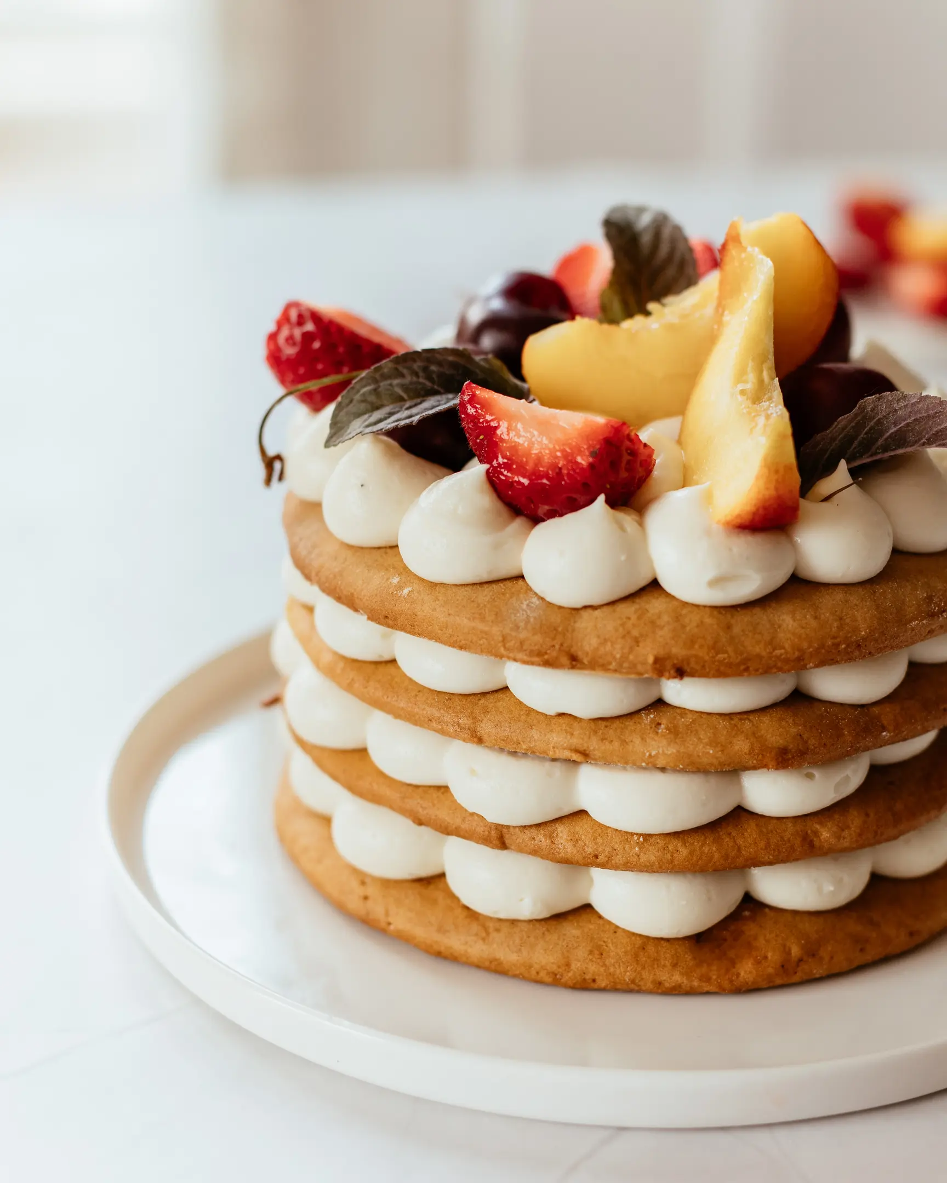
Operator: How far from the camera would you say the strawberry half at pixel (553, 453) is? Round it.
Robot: Approximately 16 inches.
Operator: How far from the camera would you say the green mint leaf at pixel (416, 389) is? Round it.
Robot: Approximately 16 inches.
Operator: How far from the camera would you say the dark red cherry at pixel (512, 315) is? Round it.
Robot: Approximately 18 inches.
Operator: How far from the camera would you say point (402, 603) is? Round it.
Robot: Approximately 16 inches.
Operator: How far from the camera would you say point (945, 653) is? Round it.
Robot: Approximately 17 inches.
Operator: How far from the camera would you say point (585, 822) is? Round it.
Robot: Approximately 16 inches.
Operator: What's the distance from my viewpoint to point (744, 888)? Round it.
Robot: Its depth is about 17 inches.
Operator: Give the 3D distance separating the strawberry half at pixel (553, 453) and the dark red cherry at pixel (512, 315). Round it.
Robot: It comes to 3 inches.
